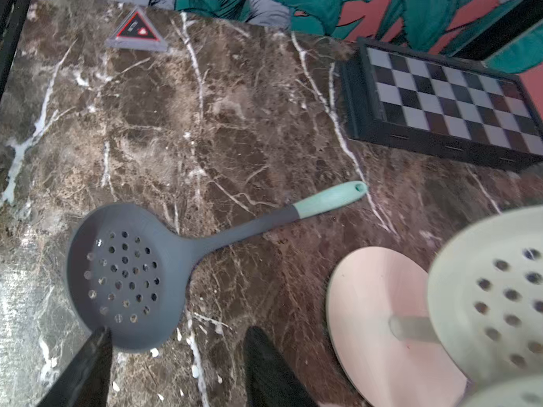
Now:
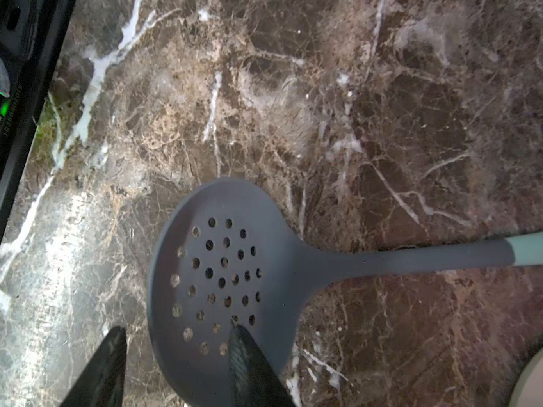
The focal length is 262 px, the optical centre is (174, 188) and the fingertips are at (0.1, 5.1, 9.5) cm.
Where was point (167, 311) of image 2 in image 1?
[84, 296]
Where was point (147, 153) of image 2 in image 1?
[61, 201]
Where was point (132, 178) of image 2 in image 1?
[52, 221]
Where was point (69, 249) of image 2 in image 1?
[4, 284]
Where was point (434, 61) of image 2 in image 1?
[236, 118]
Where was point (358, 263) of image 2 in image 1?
[213, 242]
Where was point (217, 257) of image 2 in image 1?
[119, 257]
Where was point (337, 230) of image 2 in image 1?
[201, 226]
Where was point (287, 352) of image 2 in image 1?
[183, 317]
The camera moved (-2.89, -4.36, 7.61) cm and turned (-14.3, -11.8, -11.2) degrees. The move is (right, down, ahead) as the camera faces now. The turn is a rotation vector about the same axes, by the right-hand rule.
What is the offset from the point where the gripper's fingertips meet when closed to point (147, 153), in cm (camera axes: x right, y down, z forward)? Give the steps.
Same point in image 1: (61, 201)
Lens distortion: small, but non-square pixels can throw off triangulation
Depth by eye ≈ 17.2 cm
Right of the camera ≈ -1.8 cm
Down from the camera ≈ -2.1 cm
From the fingertips = (right, down, depth) - fingertips = (-1.8, -2.1, 17.2) - (0.1, 5.1, 9.5) = (-1.9, -7.2, 7.7) cm
Would the fingertips close on that exact spot? no
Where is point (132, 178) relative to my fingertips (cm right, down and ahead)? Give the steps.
Same point in image 1: (52, 221)
Lens distortion: small, but non-square pixels can throw off triangulation
Depth by eye ≈ 17.0 cm
Right of the camera = (x - centre x) × depth / focal length = (132 - 174) × 17.0 / 262 = -2.7 cm
Down from the camera = (y - centre y) × depth / focal length = (178 - 188) × 17.0 / 262 = -0.6 cm
From the fingertips = (right, down, depth) - fingertips = (-2.7, -0.6, 17.0) - (0.1, 5.1, 9.5) = (-2.8, -5.7, 7.5) cm
Would the fingertips close on that exact spot? no
